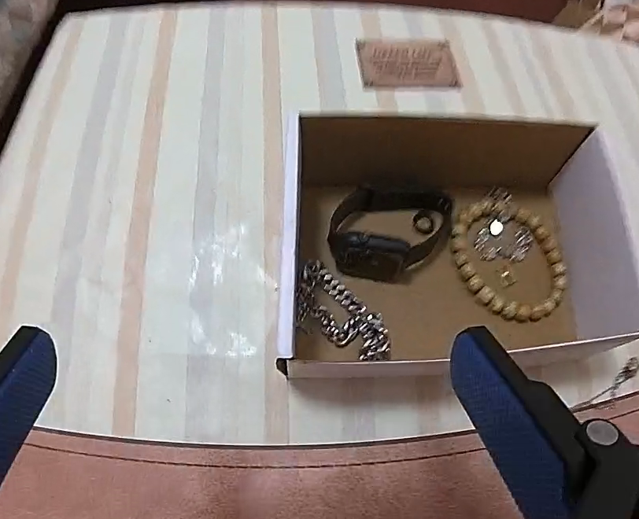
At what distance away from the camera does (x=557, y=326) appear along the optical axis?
267 millimetres

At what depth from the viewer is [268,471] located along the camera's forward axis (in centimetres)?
23.5

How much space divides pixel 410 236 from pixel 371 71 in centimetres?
13.1

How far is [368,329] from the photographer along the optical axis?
0.860 feet

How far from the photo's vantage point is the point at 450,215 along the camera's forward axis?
10.78 inches

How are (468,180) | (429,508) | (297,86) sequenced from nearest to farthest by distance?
1. (429,508)
2. (468,180)
3. (297,86)

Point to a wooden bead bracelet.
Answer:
(511, 297)

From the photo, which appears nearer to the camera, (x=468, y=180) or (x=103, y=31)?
(x=468, y=180)

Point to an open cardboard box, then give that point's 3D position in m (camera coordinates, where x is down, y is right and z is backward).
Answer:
(291, 254), at (-0.002, -0.012, -0.203)

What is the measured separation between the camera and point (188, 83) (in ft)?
1.051

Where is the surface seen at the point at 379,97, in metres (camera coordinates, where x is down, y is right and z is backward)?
(-0.111, 0.044, -0.322)

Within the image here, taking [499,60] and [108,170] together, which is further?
[499,60]

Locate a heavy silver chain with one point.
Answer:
[342,321]

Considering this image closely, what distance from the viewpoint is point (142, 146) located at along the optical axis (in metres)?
0.300

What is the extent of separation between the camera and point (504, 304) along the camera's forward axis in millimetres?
265

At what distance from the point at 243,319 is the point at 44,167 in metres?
0.177

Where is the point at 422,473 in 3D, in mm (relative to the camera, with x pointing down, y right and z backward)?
(116, 58, -238)

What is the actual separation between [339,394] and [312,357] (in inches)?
0.99

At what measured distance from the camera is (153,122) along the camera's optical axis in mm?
308

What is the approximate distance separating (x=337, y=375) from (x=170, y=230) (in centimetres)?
13.2

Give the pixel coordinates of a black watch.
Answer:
(385,234)
